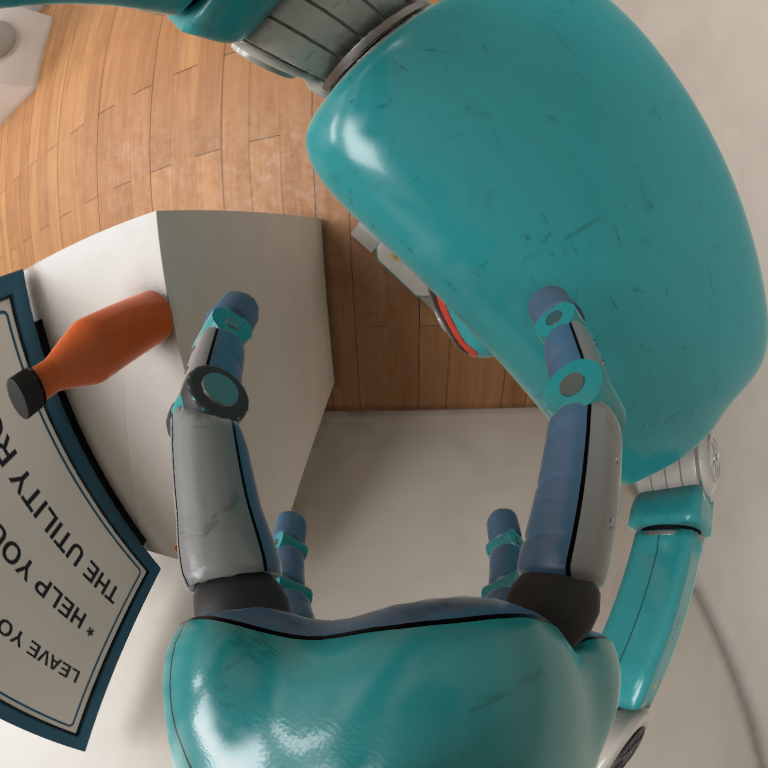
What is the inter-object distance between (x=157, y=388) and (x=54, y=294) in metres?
0.262

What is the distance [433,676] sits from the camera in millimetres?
21

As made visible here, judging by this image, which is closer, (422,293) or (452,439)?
(422,293)

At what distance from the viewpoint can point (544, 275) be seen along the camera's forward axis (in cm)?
15.1

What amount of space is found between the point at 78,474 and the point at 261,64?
700mm

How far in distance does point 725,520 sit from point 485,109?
1.046m

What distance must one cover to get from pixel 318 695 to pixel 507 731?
18mm

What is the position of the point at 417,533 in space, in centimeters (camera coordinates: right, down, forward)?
(9.7, 43.4, 88.3)

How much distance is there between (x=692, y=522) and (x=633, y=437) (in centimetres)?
14.0

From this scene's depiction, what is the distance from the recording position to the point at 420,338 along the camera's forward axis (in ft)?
4.403

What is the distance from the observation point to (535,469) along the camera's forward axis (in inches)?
42.94

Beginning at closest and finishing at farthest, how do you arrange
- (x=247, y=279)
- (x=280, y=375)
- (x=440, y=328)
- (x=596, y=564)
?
(x=596, y=564) → (x=247, y=279) → (x=280, y=375) → (x=440, y=328)

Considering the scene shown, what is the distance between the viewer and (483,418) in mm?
1414

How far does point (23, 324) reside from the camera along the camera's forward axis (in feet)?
0.964

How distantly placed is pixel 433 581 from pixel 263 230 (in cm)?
92.5

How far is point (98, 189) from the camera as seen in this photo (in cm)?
99.2

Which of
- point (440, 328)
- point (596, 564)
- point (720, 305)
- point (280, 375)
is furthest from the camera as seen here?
point (440, 328)

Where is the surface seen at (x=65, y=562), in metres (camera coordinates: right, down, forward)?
(-0.585, 0.328, 0.332)

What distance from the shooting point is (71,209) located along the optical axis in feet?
3.330

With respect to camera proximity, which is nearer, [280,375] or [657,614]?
[657,614]

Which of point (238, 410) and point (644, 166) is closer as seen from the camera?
point (238, 410)

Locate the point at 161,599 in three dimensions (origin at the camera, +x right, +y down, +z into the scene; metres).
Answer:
(-0.611, 0.591, 0.618)

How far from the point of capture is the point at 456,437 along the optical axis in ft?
4.261
